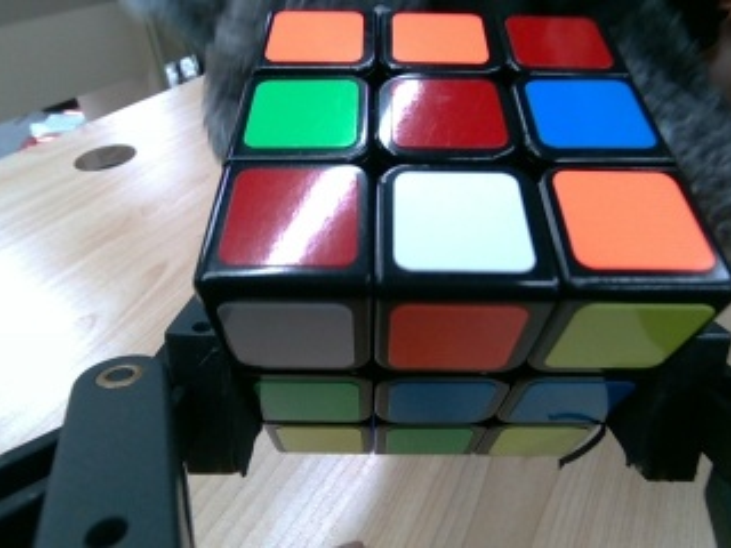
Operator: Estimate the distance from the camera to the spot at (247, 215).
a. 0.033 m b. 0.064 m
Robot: b.
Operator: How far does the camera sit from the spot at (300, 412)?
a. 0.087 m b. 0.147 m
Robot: a.
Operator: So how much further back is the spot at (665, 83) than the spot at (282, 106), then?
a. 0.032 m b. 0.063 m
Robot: a.
